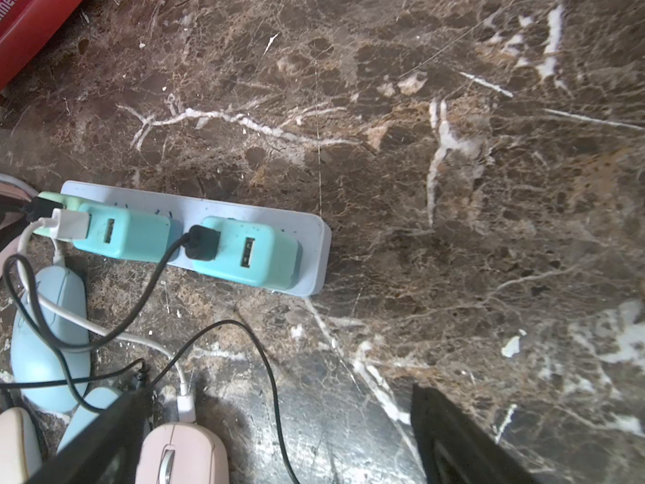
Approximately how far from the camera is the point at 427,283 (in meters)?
0.19

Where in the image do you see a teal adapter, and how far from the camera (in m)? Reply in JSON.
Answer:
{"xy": [125, 236], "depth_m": 0.153}

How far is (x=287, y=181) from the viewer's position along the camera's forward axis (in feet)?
0.70

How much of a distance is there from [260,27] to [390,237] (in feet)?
0.60

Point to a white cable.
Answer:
[184,399]

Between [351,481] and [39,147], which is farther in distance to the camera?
[39,147]

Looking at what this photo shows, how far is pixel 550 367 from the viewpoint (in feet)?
0.56

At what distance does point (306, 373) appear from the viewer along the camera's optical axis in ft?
0.65

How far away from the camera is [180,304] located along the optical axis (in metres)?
0.22

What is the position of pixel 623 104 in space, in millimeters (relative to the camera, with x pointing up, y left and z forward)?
(64, -147, 175)

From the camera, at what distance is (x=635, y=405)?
0.531 ft

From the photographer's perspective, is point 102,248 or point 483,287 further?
point 483,287

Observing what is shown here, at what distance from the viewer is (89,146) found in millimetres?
268

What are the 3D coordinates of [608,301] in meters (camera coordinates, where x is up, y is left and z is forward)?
(-0.025, -0.132, 0.168)

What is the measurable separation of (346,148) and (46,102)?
33.5 cm

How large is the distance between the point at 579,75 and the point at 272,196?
179mm

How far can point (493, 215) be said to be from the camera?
0.599ft

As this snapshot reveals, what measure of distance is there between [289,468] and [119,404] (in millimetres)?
147

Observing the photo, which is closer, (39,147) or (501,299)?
(501,299)
